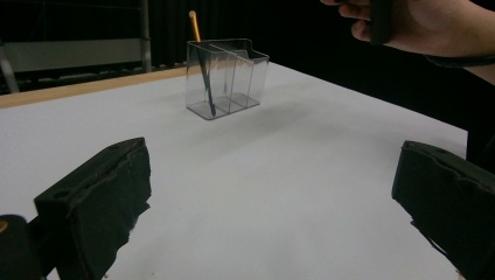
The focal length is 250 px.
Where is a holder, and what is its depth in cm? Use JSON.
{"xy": [228, 67], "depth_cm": 36.0}
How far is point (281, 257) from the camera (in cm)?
20.4
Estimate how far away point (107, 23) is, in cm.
178.6
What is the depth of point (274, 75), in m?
0.639
